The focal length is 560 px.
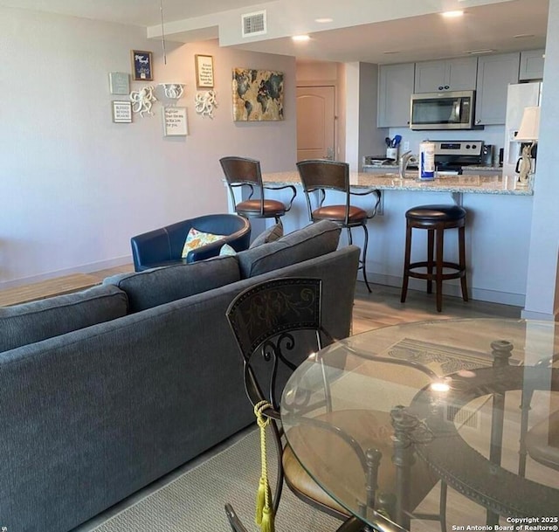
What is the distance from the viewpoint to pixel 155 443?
2.04 metres

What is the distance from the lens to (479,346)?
2.12m

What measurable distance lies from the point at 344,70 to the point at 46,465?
26.0 ft

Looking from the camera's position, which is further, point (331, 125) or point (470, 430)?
point (331, 125)

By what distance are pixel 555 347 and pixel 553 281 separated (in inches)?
65.8

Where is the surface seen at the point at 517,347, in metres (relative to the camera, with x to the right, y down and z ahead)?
(0.88, 0.30, 2.07)

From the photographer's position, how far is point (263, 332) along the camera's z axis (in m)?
1.75

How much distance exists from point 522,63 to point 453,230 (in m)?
3.01

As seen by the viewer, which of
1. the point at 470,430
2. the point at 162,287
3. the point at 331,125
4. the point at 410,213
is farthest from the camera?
the point at 331,125

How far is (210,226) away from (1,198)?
2.06 metres

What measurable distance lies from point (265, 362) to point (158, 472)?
2.17ft

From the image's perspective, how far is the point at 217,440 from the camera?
233 cm

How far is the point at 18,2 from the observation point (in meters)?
4.59

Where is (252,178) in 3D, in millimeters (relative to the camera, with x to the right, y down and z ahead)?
(-212, -696, 4484)

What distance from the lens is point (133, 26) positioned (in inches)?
220

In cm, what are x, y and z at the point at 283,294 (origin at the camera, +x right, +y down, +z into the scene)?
(1, 9, 181)

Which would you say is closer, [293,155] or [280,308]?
[280,308]

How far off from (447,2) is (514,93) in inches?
92.3

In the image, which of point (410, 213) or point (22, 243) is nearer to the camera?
point (410, 213)

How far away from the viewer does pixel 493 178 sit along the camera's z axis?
4719 millimetres

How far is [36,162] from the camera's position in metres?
5.08

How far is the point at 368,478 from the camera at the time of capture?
1296mm

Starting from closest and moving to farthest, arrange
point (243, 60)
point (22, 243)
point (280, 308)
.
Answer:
point (280, 308) < point (22, 243) < point (243, 60)
